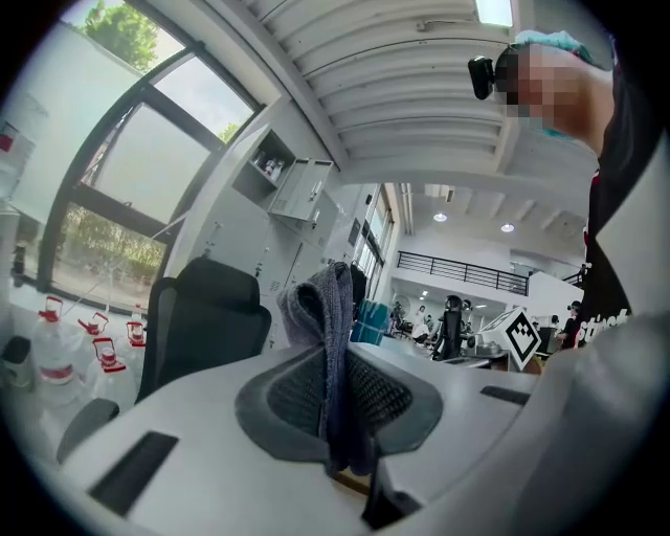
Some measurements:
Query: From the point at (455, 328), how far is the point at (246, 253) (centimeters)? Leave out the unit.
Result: 203.0
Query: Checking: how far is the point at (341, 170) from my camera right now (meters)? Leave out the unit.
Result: 2.032
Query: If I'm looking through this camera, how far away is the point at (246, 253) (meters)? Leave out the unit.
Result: 0.778
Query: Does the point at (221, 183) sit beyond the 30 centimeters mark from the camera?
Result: Yes.
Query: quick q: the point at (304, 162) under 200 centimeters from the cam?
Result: Yes.
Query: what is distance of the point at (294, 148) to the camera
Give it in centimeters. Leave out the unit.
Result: 137.3
